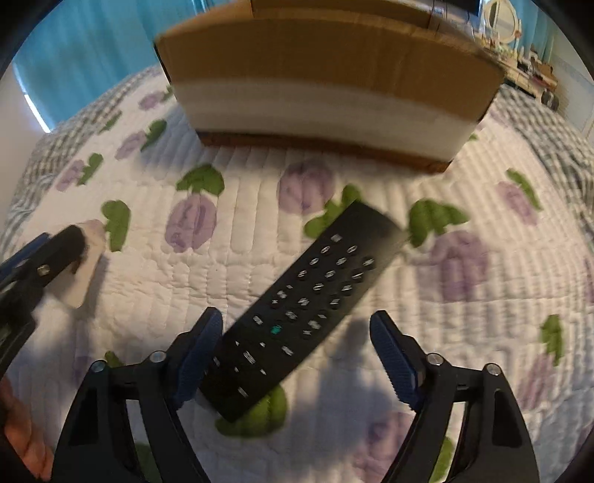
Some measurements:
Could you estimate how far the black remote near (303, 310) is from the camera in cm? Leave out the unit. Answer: 11.5
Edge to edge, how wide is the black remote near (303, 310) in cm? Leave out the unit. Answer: 4.1
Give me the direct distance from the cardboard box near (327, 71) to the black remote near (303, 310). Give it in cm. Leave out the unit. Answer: 13.0
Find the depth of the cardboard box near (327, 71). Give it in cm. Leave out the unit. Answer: 9.5
